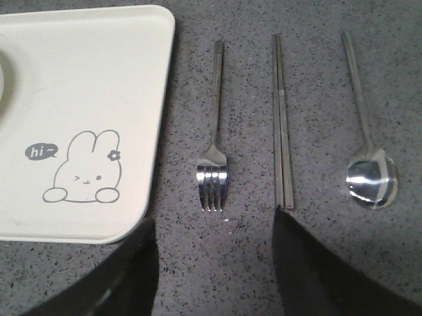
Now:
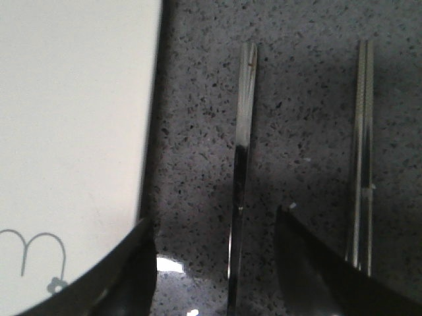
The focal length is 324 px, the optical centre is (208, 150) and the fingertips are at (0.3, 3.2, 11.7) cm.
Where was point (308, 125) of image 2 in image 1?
[250, 71]
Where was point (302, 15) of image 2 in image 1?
[244, 29]
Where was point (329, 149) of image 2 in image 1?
[262, 79]
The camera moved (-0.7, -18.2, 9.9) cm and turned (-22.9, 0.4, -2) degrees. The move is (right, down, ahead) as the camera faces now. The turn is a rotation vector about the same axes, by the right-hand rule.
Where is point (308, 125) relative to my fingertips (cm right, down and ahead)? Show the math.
Same point in image 1: (250, 71)
Lens distortion: small
Without the rotation = (250, 71) rotated by (22.9, -0.4, 2) degrees = (262, -88)
Parallax in y = -88 − 125 = -213 px
Pixels from centre = -88 − 150 = -238 px
Depth = (focal length × move down − pixels from centre × move ahead) ÷ parallax = (324 × (-18.2) − (-238) × 9.9) ÷ (-213) = (-5896.8 − (-2356.2)) ÷ (-213) = -3540.6 ÷ (-213) = 16.6 cm
Right of the camera = (x − centre x) × depth ÷ focal length = (308 − 208) × 16.6 ÷ 324 = 5.1 cm
Down from the camera = (y − centre y) × depth ÷ focal length = (125 − 150) × 16.6 ÷ 324 = -1.3 cm
From the fingertips = (right, down, depth) − fingertips = (5.1, -1.3, 16.6) − (0.3, 3.2, 11.7) = (4.8, -4.5, 4.9) cm
Between the fingers? no
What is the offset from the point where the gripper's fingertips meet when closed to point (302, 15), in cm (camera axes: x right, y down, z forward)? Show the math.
Same point in image 1: (244, 29)
Lens distortion: small
Without the rotation = (244, 29) rotated by (22.9, -0.4, 2) degrees = (260, -154)
Parallax in y = -154 − 15 = -169 px
Pixels from centre = -154 − 150 = -304 px
Depth = (focal length × move down − pixels from centre × move ahead) ÷ parallax = (324 × (-18.2) − (-304) × 9.9) ÷ (-169) = (-5896.8 − (-3009.6)) ÷ (-169) = -2887.2 ÷ (-169) = 17.1 cm
Right of the camera = (x − centre x) × depth ÷ focal length = (302 − 208) × 17.1 ÷ 324 = 5.0 cm
Down from the camera = (y − centre y) × depth ÷ focal length = (15 − 150) × 17.1 ÷ 324 = -7.1 cm
From the fingertips = (right, down, depth) − fingertips = (5.0, -7.1, 17.1) − (0.3, 3.2, 11.7) = (4.7, -10.3, 5.4) cm
Between the fingers? no
